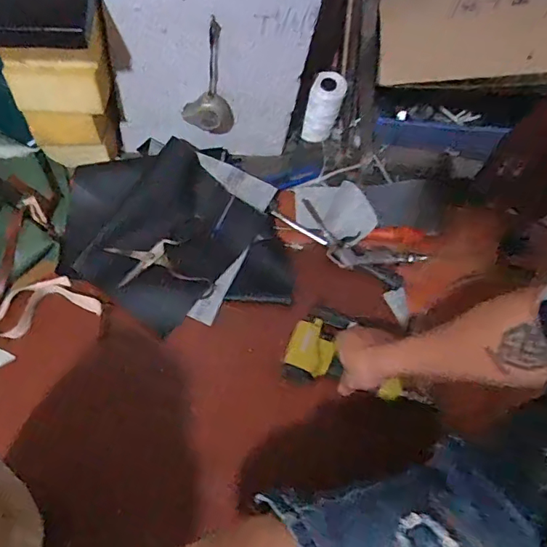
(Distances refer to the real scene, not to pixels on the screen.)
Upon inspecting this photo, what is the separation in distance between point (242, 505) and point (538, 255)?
0.653 metres

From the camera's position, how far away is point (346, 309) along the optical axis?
83.7 centimetres

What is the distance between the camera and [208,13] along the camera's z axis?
691 millimetres

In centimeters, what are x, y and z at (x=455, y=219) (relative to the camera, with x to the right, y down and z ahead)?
(31.4, -10.1, 94.6)

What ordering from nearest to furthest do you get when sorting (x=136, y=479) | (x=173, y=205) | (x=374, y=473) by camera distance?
(x=136, y=479) < (x=374, y=473) < (x=173, y=205)

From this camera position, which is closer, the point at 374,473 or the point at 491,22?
the point at 374,473

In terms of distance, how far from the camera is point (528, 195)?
3.046ft

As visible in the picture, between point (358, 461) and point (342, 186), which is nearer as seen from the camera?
point (358, 461)

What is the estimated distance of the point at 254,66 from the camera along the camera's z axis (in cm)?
78.7

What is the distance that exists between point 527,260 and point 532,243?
30 mm

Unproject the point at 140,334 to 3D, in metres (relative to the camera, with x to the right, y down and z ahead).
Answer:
(-0.210, 0.095, 0.739)

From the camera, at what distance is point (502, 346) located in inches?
19.51

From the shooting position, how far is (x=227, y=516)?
0.696 metres

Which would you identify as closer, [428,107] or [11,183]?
[11,183]

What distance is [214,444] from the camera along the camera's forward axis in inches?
28.47

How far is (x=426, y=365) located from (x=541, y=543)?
20.1 cm

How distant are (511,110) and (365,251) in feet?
1.385

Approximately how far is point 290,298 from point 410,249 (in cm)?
23.1

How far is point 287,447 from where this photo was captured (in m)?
0.744

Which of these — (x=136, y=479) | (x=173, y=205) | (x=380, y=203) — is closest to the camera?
(x=136, y=479)

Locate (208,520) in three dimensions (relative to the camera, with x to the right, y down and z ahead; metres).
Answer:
(-0.095, 0.343, 0.689)

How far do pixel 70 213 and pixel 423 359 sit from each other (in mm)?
601

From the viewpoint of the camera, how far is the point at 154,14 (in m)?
0.684
